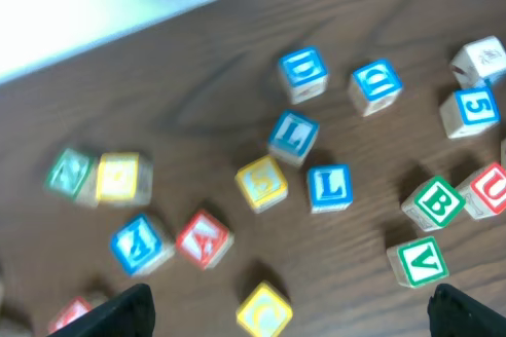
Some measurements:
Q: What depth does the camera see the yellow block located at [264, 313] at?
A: 231 millimetres.
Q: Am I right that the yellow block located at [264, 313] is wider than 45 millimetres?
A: No.
